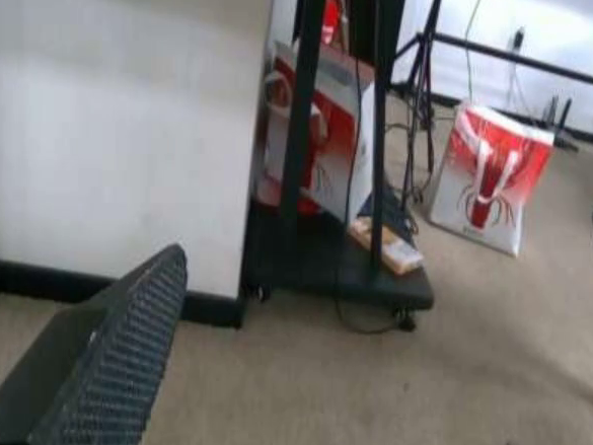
Query: Quick one: depth of the black rack at pixel (379, 134)?
Result: ~97.3cm
Query: How much distance lies between the black rack at pixel (379, 134) and point (346, 212), point to point?
Result: ~18.1cm
Query: Distance, point (44, 421) to point (16, 419)?
Result: ~0.5cm
Query: For point (164, 311) and point (580, 244), whose distance to the camera is larger?
Result: point (580, 244)
